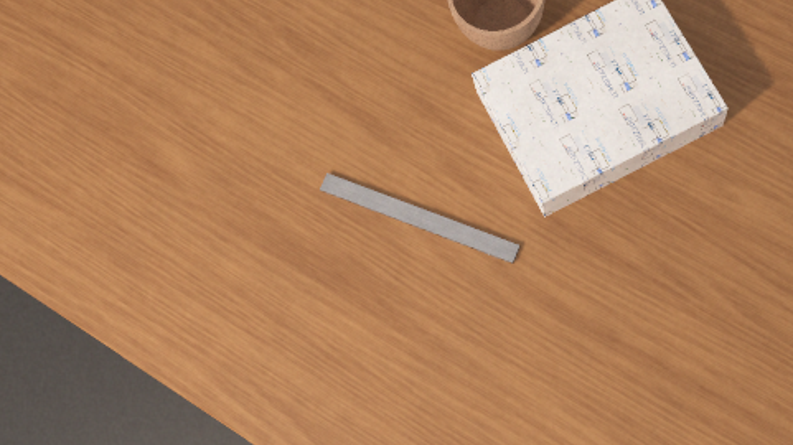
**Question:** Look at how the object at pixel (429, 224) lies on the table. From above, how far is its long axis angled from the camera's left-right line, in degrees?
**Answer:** 23

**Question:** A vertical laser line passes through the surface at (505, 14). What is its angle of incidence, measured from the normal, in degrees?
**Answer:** 0

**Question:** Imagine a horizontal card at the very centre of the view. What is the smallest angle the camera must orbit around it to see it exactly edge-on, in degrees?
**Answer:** 73

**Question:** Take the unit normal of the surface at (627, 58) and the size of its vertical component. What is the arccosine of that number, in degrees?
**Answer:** 0

